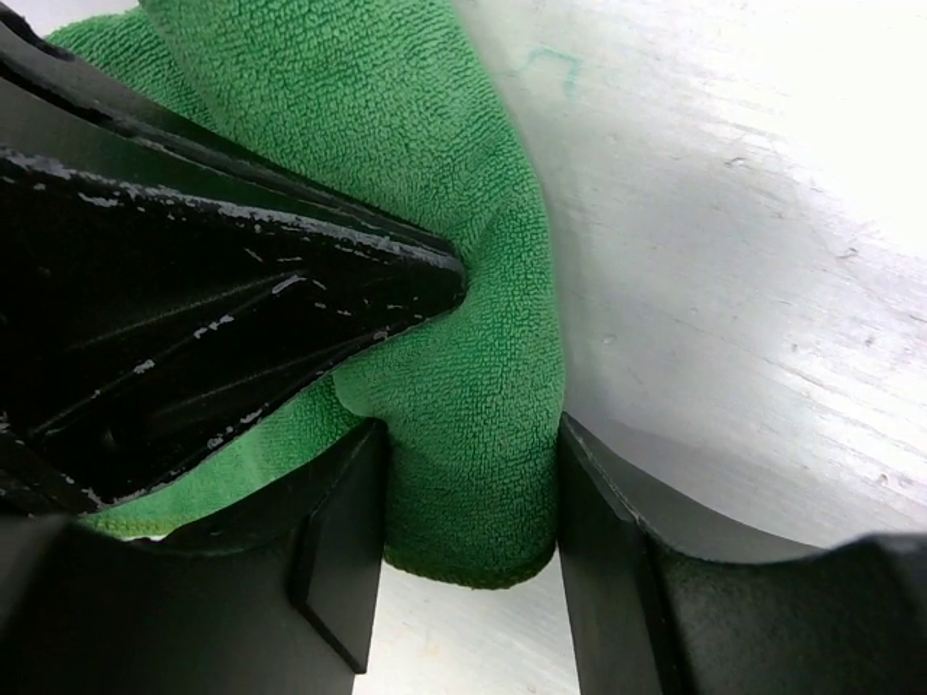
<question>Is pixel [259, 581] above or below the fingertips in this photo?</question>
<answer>below</answer>
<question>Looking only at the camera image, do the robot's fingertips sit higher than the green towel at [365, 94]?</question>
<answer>no</answer>
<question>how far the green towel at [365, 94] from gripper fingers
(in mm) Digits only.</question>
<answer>82</answer>
